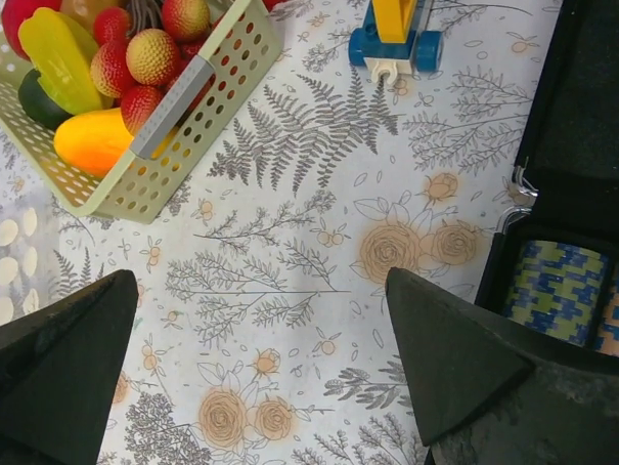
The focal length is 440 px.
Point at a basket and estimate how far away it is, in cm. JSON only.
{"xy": [130, 194], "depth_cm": 33.5}
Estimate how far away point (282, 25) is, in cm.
37.6
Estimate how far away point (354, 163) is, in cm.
32.6
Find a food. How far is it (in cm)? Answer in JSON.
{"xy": [151, 50], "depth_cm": 29.4}
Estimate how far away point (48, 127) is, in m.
0.41
